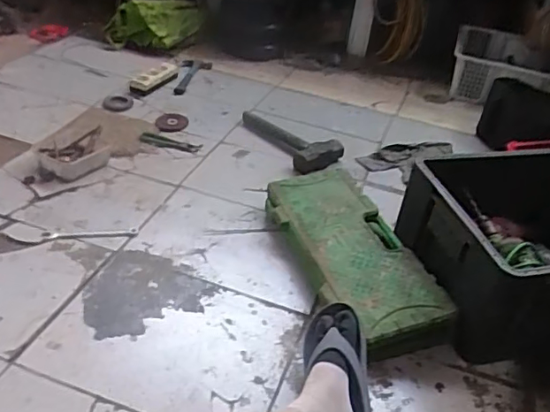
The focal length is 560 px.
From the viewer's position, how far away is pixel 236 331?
99.6cm

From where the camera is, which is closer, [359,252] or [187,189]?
[359,252]

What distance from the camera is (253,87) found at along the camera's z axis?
185.3 centimetres

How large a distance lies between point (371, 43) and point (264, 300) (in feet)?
3.99

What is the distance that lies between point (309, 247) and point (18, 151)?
77.3 centimetres

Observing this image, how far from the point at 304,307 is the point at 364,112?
33.42 inches

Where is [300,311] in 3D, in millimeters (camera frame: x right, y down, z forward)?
(47, 197, 1052)

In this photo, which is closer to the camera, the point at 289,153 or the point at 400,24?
the point at 289,153

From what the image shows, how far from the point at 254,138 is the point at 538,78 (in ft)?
2.84

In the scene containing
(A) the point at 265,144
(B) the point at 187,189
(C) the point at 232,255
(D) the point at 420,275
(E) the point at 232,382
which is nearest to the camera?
(E) the point at 232,382

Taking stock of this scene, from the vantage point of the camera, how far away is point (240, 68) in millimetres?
1956

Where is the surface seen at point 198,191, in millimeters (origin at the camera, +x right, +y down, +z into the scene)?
(-180, -34, 1328)

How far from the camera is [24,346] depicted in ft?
3.02

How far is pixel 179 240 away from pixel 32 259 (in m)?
0.28

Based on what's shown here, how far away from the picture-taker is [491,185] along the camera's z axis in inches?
45.36

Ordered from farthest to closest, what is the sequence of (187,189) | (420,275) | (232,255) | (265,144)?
(265,144) → (187,189) → (232,255) → (420,275)

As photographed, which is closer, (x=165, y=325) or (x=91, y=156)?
(x=165, y=325)

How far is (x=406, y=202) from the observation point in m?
1.12

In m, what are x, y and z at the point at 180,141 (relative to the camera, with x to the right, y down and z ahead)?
(-0.253, -0.172, 1.513)

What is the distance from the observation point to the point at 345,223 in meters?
1.15

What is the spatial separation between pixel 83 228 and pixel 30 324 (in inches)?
10.40

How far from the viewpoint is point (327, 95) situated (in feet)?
5.87

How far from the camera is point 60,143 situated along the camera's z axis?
4.379 feet
